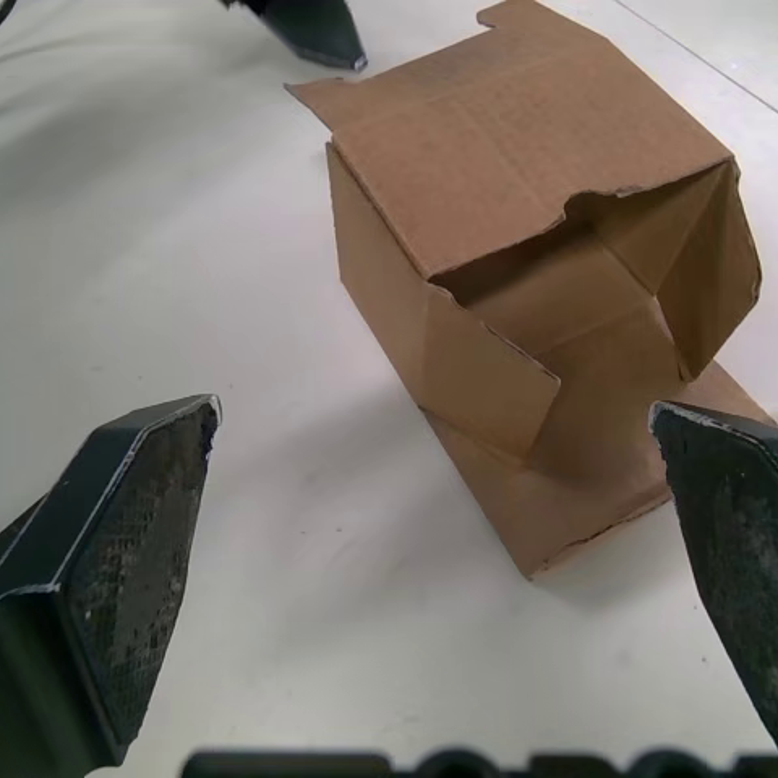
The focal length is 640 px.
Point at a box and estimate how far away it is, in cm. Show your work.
Pixel: (462, 218)
Edges: (385, 348), (727, 149)
Size in the image = sqrt((727 - 385)^2 + (348 - 149)^2) = 396 px
Physical size: about 11.3 cm
Depth = focal length * physical size / size in the image = 640 * 11.3 / 396 = 18.3 cm
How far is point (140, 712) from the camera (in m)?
0.072
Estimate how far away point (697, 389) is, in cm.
20.0
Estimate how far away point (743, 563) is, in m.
0.077
